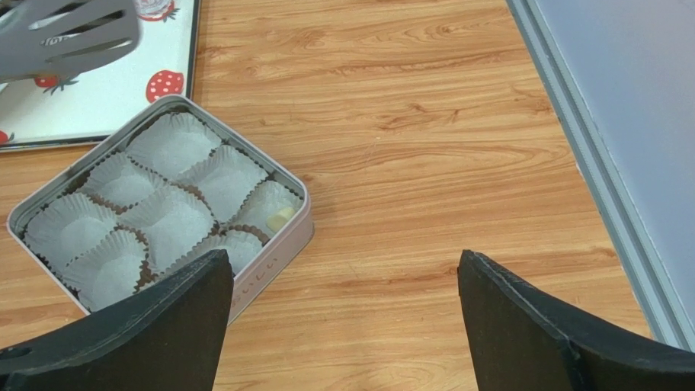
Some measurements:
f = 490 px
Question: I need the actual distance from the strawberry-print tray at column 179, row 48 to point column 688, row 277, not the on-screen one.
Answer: Approximately 0.570 meters.

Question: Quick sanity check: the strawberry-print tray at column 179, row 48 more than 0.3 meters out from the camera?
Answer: Yes.

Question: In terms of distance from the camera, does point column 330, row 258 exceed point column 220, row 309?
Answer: Yes.

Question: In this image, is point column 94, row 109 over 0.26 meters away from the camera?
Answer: Yes.

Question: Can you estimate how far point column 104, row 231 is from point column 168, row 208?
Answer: Approximately 0.056 meters.

